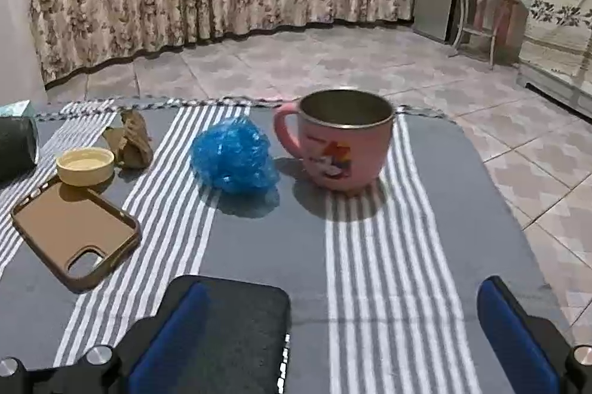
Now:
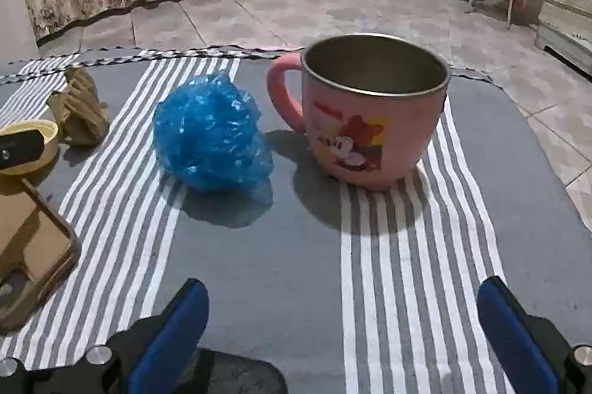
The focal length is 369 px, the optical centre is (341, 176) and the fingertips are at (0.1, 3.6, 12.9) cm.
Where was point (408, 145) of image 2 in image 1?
[369, 160]
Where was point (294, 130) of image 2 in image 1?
[293, 156]
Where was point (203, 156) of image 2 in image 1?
[234, 170]
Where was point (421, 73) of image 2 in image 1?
[377, 111]
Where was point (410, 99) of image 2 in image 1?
[368, 128]
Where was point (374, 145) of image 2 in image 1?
[345, 160]
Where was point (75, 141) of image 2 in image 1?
[127, 164]
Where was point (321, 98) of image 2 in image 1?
[310, 132]
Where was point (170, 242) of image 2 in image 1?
[209, 229]
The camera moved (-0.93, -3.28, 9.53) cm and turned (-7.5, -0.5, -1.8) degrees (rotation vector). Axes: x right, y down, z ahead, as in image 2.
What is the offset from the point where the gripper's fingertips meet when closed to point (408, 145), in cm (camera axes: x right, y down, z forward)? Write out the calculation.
Same point in image 1: (369, 160)
Lens distortion: small
Corrected for the turn = (369, 160) rotated by (7.5, 0.5, 1.8) degrees = (374, 112)
Disparity in x = 374 - 408 = -34 px
Pixels from centre = 374 - 341 = 33 px
Depth = (focal length · move right - pixels from centre · move ahead) / disparity = (369 · (-0.93) - 33 · 9.53) / (-34) = (-343.17 - 314.49) / (-34) = -657.66 / (-34) = 19.3 cm
Right of the camera = (x - centre x) · depth / focal length = (408 - 341) · 19.3 / 369 = 3.5 cm
Down from the camera = (y - centre y) · depth / focal length = (145 - 176) · 19.3 / 369 = -1.6 cm
Offset = (right, down, depth) - fingertips = (3.5, -1.6, 19.3) - (0.1, 3.6, 12.9) = (3.4, -5.2, 6.4) cm
Would the fingertips close on that exact spot? no
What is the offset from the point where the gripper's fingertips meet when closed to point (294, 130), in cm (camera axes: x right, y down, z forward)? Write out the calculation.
Same point in image 1: (293, 156)
Lens distortion: small
Corrected for the turn = (293, 156) rotated by (7.5, 0.5, 1.8) degrees = (297, 106)
Disparity in y = 106 - 130 = -24 px
Pixels from centre = 106 - 176 = -70 px
Depth = (focal length · move down - pixels from centre · move ahead) / disparity = (369 · (-3.28) - (-70) · 9.53) / (-24) = (-1210.32 - (-667.1)) / (-24) = -543.22 / (-24) = 22.6 cm
Right of the camera = (x - centre x) · depth / focal length = (294 - 341) · 22.6 / 369 = -2.9 cm
Down from the camera = (y - centre y) · depth / focal length = (130 - 176) · 22.6 / 369 = -2.8 cm
Offset = (right, down, depth) - fingertips = (-2.9, -2.8, 22.6) - (0.1, 3.6, 12.9) = (-3.0, -6.4, 9.7) cm
Would the fingertips close on that exact spot? no
